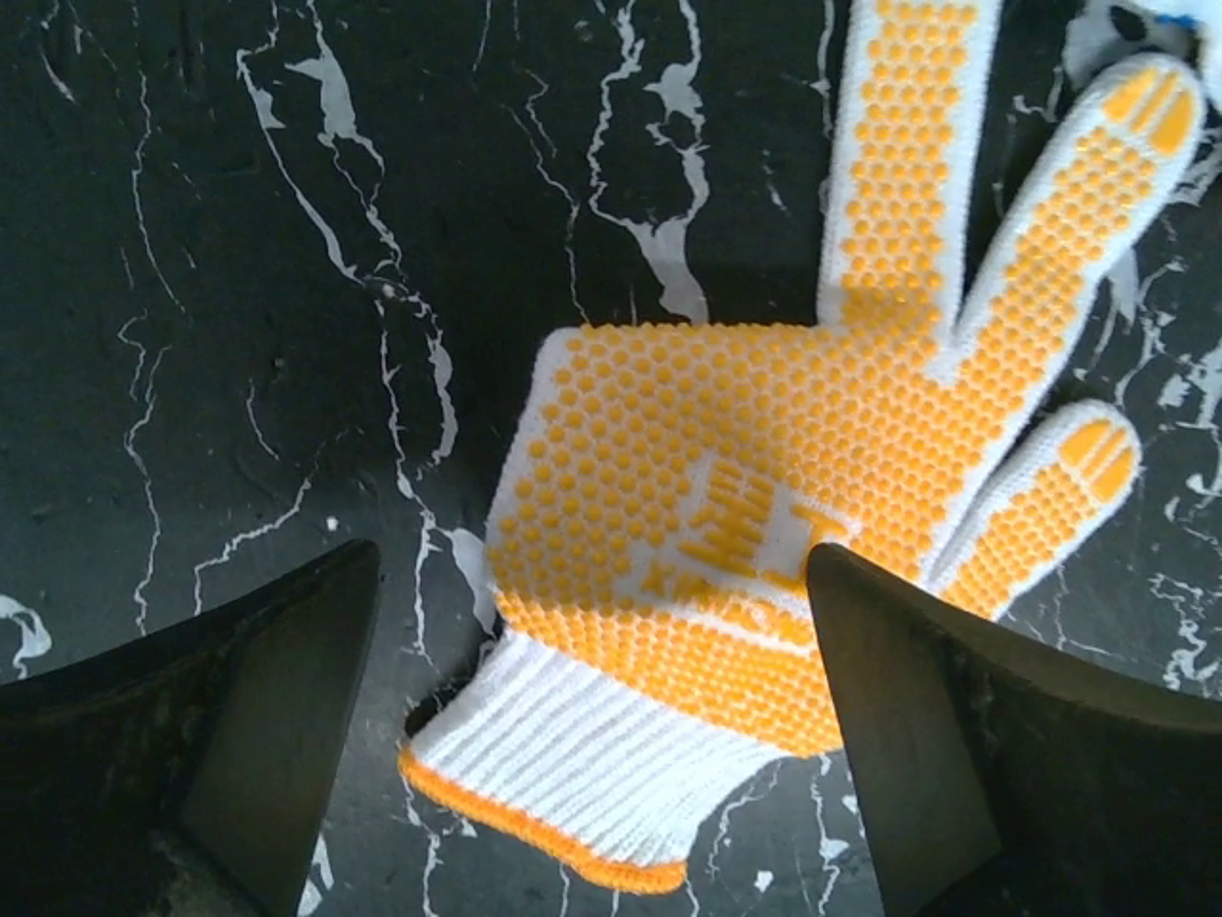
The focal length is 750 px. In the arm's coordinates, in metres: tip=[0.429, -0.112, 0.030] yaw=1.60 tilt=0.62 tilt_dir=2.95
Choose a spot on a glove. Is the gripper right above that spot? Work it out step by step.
Glove: at (680, 467)
Spot straight below the gripper: (592, 559)
Offset right in the image ≈ 0.016 m
Offset up in the image ≈ 0.021 m
Image right, in the arm's axes = (cos(yaw), sin(yaw)) = (cos(1.60), sin(1.60)) = (-0.029, 1.000)
Image up, in the arm's axes = (-sin(yaw), cos(yaw)) = (-1.000, -0.029)
Move = offset right × image right + offset up × image up = 0.016 × (-0.029, 1.000) + 0.021 × (-1.000, -0.029) = (-0.021, 0.015) m
Target = tip + move = (0.429, -0.112) + (-0.021, 0.015) = (0.408, -0.097) m
Distance to move = √((-0.021)² + 0.015²) = 0.026 m
Lined up (within 0.02 m)? 0.026 ≥ 0.02, so no
